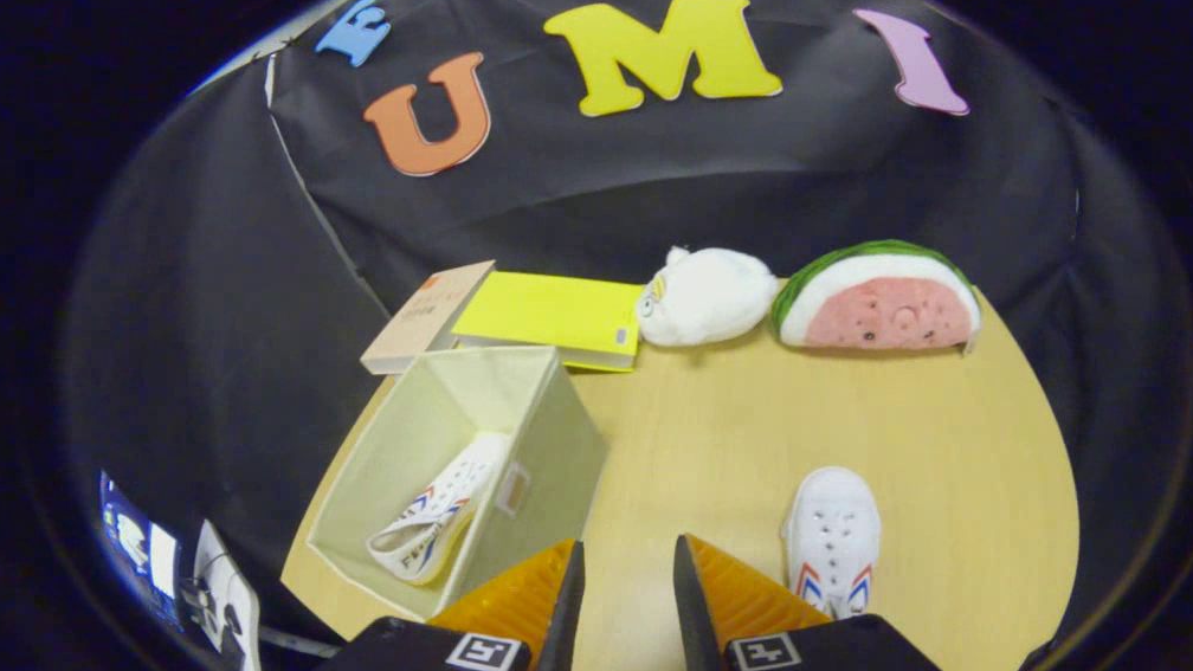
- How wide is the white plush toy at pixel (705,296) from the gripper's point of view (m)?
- 0.181 m
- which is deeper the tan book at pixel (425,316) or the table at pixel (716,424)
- the tan book
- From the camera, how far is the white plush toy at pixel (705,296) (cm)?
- 46.4 cm
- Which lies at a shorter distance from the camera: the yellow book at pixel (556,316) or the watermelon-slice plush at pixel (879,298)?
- the watermelon-slice plush
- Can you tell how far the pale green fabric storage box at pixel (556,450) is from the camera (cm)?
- 33.0 cm
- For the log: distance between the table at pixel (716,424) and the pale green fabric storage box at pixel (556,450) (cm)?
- 19.9 cm
